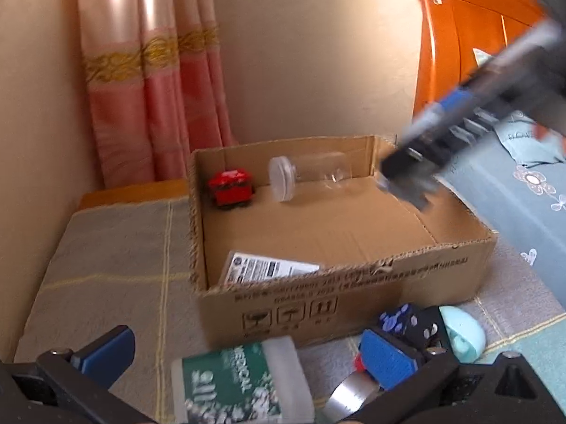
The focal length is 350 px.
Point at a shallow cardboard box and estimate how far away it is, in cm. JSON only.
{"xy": [345, 301], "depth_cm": 24.3}
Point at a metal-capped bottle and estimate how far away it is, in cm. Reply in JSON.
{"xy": [350, 395], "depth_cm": 19.2}
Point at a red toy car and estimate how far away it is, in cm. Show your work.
Position in the image: (231, 187)
Opposite edges: (210, 193), (252, 184)
Span in pixels = sqrt((252 - 210)^2 + (193 - 184)^2) = 43 px
Real span: about 4.9 cm
Distance = focal length * real span / span in pixels = 350 * 4.9 / 43 = 39.9 cm
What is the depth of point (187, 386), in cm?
20.3
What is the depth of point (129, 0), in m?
0.398
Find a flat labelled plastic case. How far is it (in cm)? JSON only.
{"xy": [267, 268], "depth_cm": 30.3}
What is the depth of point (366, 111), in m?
1.135
